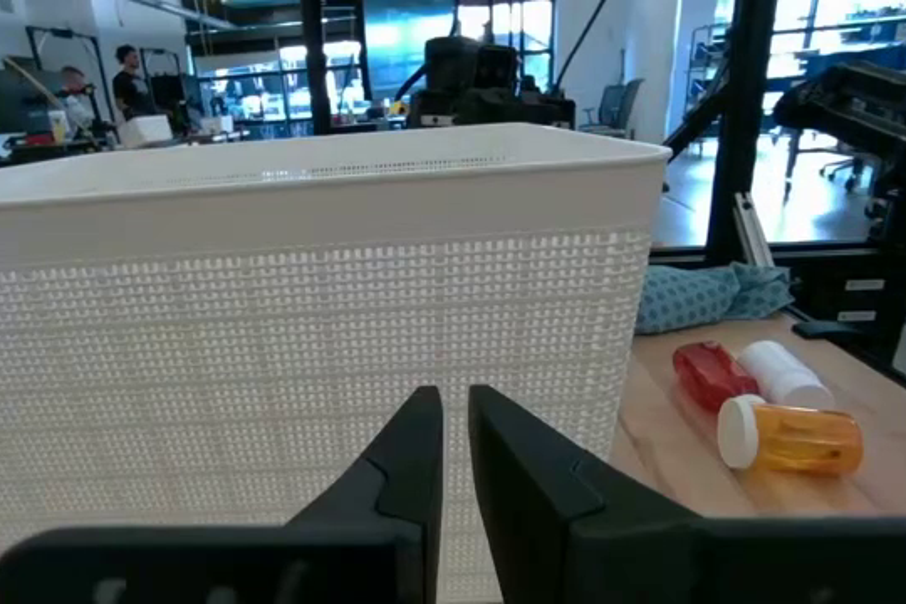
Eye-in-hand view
Relative to the fingertips, is the red bottle at <713, 378> or the white cap at <739, 433> nearer? Reply in plain English. My pick is the white cap.
